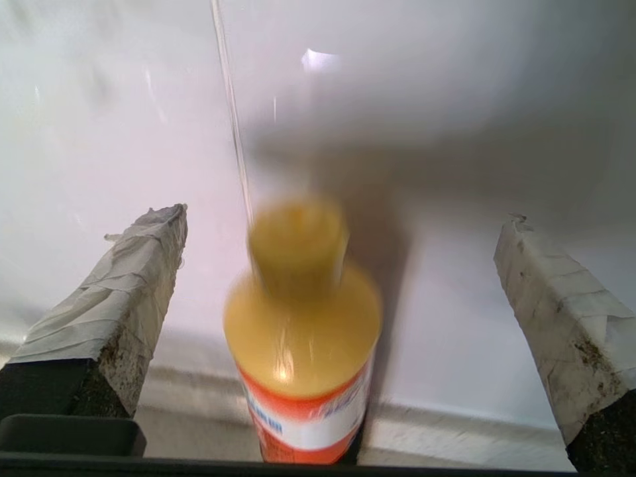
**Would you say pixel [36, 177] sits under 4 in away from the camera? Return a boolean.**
False

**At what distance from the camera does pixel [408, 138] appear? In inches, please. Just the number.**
7.2

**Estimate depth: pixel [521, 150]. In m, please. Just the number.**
0.179

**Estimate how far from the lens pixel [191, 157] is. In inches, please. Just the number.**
8.0

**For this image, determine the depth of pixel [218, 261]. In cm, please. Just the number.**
23.7

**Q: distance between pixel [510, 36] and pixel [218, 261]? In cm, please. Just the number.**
17.0

